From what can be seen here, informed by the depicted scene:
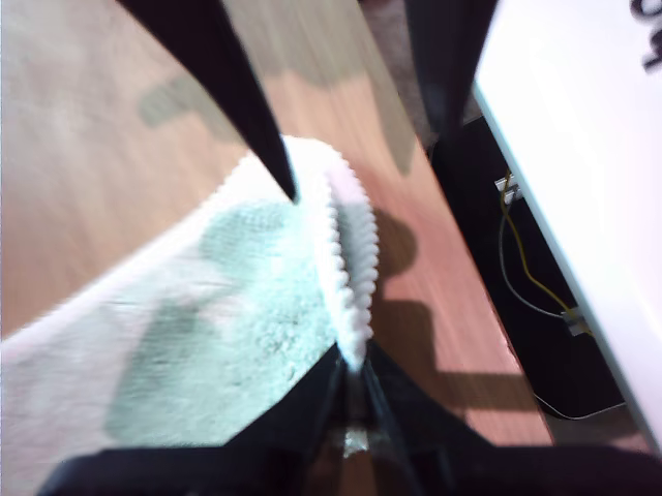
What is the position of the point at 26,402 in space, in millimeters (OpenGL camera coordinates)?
(-149, -71, -223)

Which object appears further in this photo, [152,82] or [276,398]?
[152,82]

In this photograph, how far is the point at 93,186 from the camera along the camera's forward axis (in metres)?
0.243

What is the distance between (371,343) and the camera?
0.127 meters

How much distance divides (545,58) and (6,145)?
0.908 ft

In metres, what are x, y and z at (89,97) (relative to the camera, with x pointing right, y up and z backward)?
(-0.131, 0.082, -0.248)

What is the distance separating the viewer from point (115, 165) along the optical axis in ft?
0.791

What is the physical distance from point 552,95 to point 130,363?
8.72 inches

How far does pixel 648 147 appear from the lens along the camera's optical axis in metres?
0.181

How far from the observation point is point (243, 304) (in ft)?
0.687

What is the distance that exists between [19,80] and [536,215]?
280 mm

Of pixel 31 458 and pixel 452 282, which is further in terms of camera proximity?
pixel 31 458

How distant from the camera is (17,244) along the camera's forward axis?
25.1 cm

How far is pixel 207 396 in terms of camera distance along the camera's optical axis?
0.693 feet

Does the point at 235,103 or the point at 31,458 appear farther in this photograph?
the point at 31,458

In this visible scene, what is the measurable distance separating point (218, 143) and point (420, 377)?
145 millimetres

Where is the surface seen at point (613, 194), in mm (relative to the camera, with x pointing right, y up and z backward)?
(108, 23, -185)

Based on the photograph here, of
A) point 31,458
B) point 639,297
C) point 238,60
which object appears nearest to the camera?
point 238,60

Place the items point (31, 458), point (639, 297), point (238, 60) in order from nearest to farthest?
point (238, 60), point (639, 297), point (31, 458)

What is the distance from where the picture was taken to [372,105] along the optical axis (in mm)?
212

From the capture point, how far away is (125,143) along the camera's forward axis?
0.241 metres

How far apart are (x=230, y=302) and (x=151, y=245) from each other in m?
0.053

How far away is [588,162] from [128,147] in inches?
8.43
